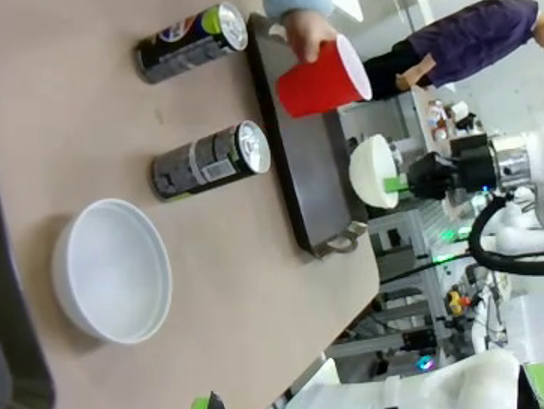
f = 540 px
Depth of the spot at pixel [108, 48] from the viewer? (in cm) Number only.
60.3
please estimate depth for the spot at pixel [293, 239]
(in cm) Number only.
99.8
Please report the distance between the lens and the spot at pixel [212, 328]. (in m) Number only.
0.687
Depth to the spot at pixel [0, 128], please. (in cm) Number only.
42.6
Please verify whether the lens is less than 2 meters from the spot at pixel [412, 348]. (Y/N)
N
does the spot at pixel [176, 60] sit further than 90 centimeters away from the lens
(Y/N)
N
